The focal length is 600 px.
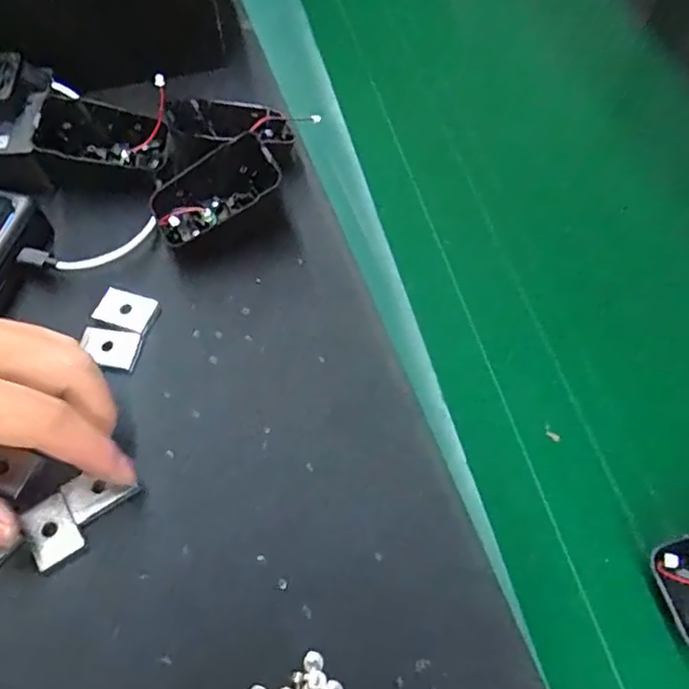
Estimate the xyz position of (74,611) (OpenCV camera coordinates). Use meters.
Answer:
(-0.108, 0.106, 0.238)

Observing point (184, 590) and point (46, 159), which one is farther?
point (46, 159)

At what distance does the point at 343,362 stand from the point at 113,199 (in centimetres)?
16.7

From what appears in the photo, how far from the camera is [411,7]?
52.4cm

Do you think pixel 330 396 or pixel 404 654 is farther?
pixel 330 396

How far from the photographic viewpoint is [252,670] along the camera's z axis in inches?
8.95

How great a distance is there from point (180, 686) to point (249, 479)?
0.08 metres

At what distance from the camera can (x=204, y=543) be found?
0.838 ft

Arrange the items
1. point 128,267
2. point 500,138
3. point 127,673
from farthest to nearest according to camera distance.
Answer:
point 500,138, point 128,267, point 127,673

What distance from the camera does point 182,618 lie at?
239 millimetres

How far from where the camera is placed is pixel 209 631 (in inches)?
9.30

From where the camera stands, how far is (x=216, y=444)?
0.28 meters

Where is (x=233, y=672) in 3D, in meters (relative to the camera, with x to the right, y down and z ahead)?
(-0.042, 0.125, 0.228)

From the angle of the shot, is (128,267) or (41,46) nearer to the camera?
(128,267)

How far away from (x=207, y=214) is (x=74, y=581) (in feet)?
0.63

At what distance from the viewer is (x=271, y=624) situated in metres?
0.24

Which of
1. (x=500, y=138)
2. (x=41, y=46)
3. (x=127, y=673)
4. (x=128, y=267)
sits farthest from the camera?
(x=500, y=138)

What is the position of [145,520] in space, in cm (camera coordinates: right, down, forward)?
(-8.6, 7.6, 25.8)

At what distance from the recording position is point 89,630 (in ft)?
0.77

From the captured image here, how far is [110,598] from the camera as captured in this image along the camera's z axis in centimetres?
24.1

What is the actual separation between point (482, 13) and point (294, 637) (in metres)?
0.50

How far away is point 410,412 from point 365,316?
60mm

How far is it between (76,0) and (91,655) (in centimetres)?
33.7
